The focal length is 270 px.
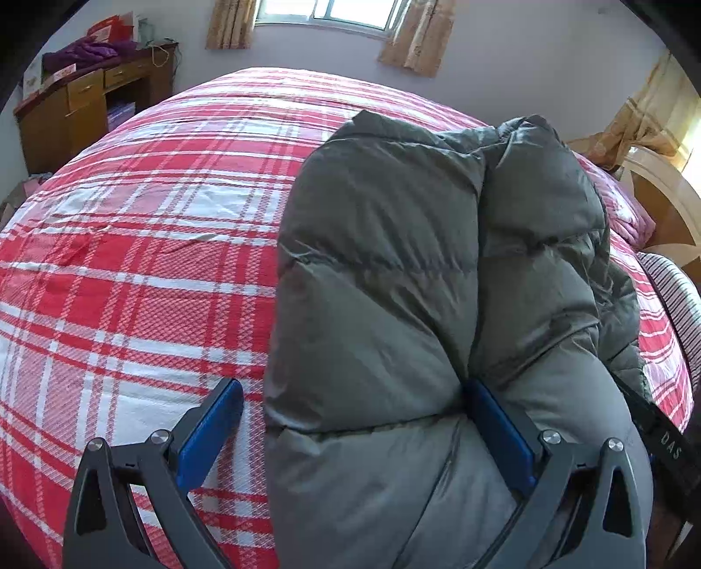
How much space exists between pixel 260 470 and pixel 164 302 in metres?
0.097

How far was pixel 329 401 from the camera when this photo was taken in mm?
86

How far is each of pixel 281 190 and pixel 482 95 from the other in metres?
2.131

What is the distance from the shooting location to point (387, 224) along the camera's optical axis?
0.312 ft

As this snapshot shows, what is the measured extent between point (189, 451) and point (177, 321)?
0.248ft

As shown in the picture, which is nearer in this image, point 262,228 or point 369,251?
point 369,251

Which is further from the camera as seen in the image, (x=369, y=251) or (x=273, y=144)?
(x=273, y=144)

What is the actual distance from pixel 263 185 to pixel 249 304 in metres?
0.117

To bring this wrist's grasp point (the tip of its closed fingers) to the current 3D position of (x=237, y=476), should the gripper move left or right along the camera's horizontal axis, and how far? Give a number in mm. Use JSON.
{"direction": "left", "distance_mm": 47}

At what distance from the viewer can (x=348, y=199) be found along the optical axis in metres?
0.094

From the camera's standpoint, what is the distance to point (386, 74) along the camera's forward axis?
1362mm

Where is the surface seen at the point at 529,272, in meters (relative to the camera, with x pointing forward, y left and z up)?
(0.100, -0.077, 0.013)

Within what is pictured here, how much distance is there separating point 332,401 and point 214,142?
29.4cm

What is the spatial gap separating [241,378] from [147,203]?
6.39 inches

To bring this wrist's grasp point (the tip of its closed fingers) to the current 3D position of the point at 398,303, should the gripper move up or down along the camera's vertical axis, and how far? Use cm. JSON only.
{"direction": "up", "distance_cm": 3.4}

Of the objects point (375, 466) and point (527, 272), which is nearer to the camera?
point (375, 466)

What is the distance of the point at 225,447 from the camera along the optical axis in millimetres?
91

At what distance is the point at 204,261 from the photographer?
141 millimetres

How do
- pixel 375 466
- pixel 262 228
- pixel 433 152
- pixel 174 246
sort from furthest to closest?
pixel 262 228 → pixel 174 246 → pixel 433 152 → pixel 375 466

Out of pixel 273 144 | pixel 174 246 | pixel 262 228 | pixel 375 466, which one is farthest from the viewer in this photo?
pixel 273 144

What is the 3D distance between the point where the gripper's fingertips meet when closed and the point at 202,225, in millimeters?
136

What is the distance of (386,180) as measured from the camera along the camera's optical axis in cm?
9.5

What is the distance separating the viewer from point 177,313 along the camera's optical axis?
117 millimetres

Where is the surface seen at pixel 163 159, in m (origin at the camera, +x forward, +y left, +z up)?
(0.195, 0.193, 0.144)

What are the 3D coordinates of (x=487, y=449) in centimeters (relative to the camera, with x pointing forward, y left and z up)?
(8.0, -5.0, -5.6)

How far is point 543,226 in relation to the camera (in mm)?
100

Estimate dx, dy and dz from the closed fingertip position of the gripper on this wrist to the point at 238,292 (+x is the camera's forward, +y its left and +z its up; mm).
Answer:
(5, 61, 39)
